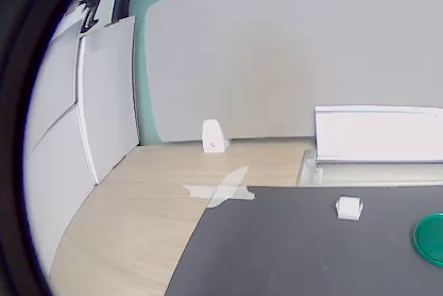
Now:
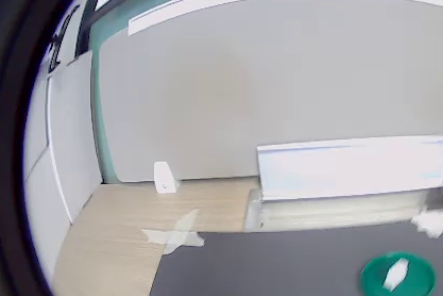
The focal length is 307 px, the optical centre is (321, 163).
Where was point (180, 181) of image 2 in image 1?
[230, 140]
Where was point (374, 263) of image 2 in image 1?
[427, 220]
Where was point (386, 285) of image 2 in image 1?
[437, 242]
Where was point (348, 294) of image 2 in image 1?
[401, 248]
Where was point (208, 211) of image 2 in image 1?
[260, 168]
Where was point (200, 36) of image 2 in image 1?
[260, 1]
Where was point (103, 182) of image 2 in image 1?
[140, 144]
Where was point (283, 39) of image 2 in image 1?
[342, 9]
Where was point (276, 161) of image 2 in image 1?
[335, 121]
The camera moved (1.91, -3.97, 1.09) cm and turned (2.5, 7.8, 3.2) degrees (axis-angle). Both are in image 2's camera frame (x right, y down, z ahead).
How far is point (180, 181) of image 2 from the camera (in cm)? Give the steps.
Same point in image 1: (230, 140)
Lens distortion: too large to triangulate
Estimated depth: about 50.8 cm
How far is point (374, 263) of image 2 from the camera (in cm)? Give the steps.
Same point in image 1: (427, 220)
Lens distortion: too large to triangulate
Estimated depth: about 32.7 cm
